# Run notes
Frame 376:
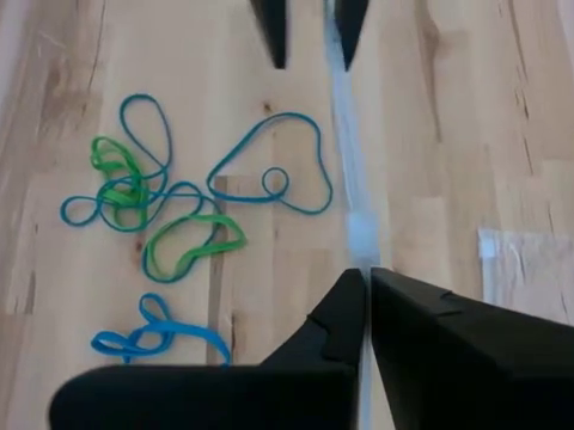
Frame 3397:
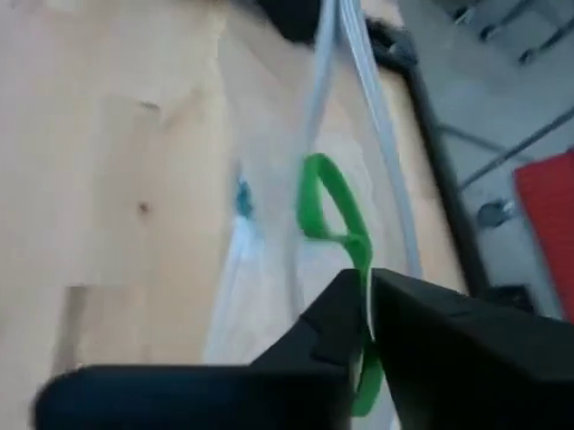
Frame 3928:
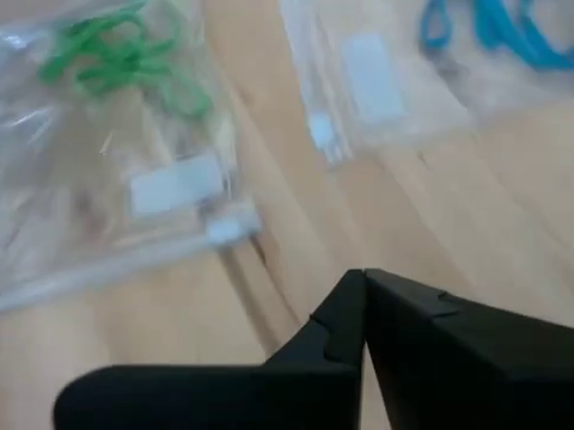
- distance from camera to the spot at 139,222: 0.192 metres
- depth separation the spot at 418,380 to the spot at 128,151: 0.136 metres
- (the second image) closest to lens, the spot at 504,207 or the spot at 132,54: The spot at 132,54
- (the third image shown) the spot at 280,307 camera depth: 0.168 metres
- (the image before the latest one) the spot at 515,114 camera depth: 2.515 metres
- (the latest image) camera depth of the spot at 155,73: 0.210 metres
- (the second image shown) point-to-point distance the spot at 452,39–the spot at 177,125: 2.863 metres
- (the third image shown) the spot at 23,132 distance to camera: 0.219 metres
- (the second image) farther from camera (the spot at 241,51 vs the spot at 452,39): The spot at 452,39
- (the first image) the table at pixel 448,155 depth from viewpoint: 0.299 metres
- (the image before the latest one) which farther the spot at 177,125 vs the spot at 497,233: The spot at 497,233
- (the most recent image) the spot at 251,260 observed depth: 0.176 metres
